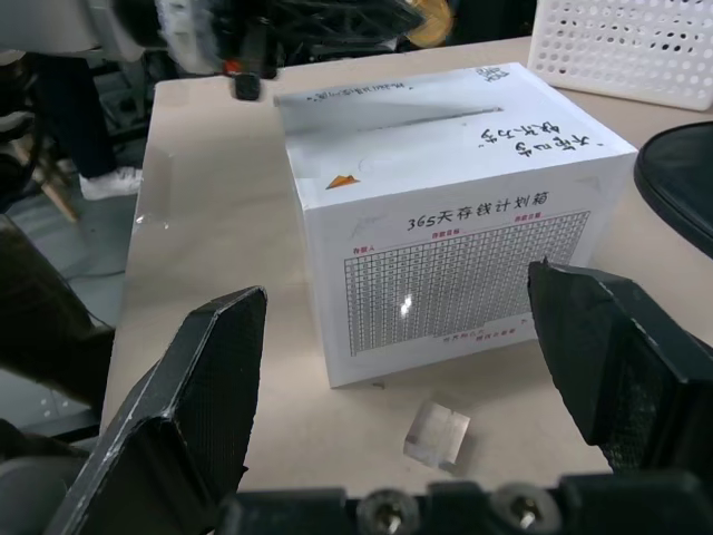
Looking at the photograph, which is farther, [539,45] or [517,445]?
[539,45]

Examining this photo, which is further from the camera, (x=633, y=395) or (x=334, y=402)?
(x=334, y=402)

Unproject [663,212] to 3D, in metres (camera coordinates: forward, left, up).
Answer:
(0.369, -0.260, 0.045)

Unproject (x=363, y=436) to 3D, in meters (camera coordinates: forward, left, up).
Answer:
(0.256, -0.006, -0.099)

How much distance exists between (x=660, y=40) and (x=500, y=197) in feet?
1.435

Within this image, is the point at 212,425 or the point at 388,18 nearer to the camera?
the point at 212,425

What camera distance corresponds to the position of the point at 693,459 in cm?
6.2

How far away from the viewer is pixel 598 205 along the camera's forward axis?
227mm

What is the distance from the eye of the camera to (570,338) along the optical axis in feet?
0.274

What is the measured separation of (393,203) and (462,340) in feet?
0.377

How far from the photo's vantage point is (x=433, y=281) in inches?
9.17

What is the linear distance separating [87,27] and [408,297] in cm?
21.4

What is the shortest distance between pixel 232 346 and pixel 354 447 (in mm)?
195

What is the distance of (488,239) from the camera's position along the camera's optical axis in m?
0.223

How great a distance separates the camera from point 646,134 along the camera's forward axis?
0.471m

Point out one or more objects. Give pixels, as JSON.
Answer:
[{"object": "small clear plastic case", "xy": [437, 436]}]

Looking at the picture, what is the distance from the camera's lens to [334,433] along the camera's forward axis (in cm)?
25.9

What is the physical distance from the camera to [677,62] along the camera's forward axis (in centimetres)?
48.2
